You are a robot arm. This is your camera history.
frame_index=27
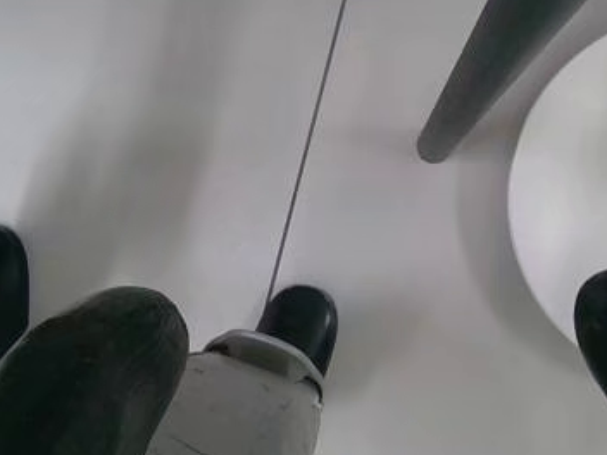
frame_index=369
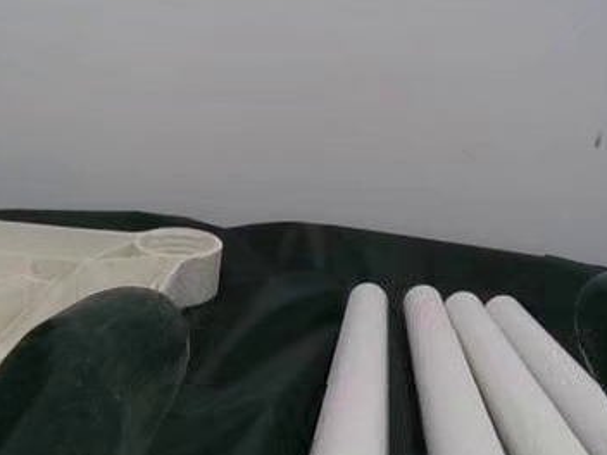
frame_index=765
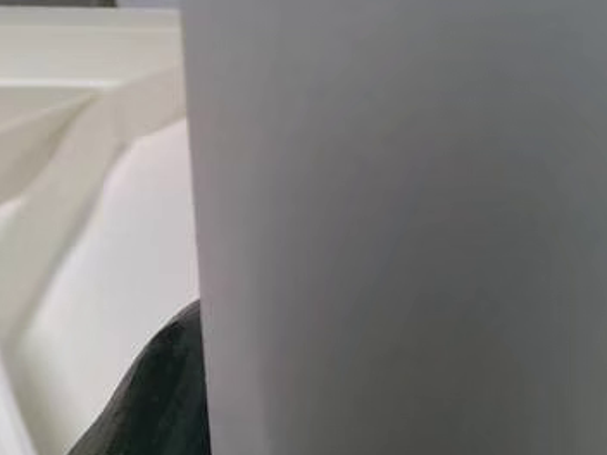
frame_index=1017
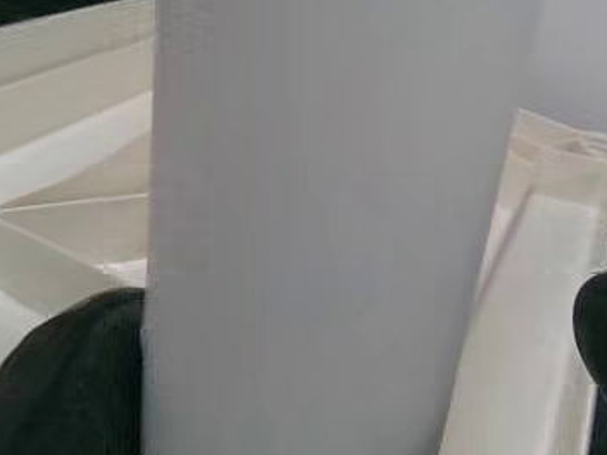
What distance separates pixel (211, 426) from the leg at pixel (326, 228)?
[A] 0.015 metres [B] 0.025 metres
[B] 0.025 metres
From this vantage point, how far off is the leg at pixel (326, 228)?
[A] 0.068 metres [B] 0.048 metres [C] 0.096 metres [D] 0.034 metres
[A] 0.068 metres
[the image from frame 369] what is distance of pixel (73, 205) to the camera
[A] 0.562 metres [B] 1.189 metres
[A] 0.562 metres
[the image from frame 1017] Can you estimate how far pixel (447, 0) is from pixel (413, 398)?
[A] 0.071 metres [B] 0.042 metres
[B] 0.042 metres
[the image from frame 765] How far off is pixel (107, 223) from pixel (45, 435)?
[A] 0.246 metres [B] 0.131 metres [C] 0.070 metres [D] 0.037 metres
[B] 0.131 metres
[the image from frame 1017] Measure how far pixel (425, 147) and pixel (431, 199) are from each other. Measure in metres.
0.006 metres
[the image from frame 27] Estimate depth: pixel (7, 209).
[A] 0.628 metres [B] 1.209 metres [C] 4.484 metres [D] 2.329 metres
[A] 0.628 metres
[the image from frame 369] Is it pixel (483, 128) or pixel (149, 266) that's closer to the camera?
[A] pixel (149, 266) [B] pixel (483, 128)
[A] pixel (149, 266)
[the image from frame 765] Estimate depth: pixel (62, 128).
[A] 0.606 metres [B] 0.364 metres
[B] 0.364 metres
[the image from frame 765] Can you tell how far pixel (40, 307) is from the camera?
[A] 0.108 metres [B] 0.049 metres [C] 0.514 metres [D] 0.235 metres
[D] 0.235 metres
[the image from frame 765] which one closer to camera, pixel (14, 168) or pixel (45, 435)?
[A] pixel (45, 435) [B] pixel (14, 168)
[A] pixel (45, 435)
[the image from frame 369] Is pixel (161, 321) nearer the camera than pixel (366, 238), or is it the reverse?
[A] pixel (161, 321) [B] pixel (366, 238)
[A] pixel (161, 321)
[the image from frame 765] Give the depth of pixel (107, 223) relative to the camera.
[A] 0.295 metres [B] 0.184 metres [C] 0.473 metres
[A] 0.295 metres
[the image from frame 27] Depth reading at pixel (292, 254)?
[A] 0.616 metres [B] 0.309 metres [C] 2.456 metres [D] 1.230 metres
[A] 0.616 metres
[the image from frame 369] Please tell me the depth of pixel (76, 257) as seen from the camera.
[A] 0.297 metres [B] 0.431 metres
[B] 0.431 metres
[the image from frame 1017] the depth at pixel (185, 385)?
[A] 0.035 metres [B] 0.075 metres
[B] 0.075 metres
